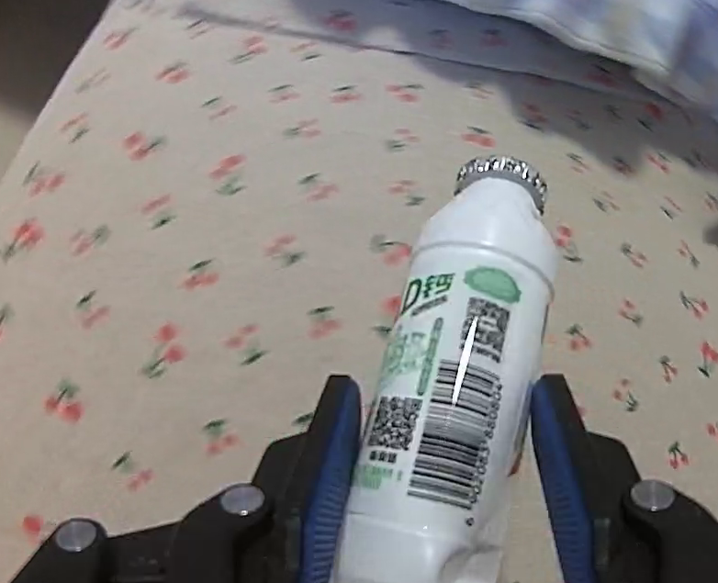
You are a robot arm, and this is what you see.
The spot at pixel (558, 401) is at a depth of 9.8 cm.
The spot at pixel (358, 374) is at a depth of 19.0 cm.
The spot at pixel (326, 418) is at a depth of 9.8 cm.
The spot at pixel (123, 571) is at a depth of 7.1 cm.
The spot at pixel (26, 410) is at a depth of 16.4 cm.
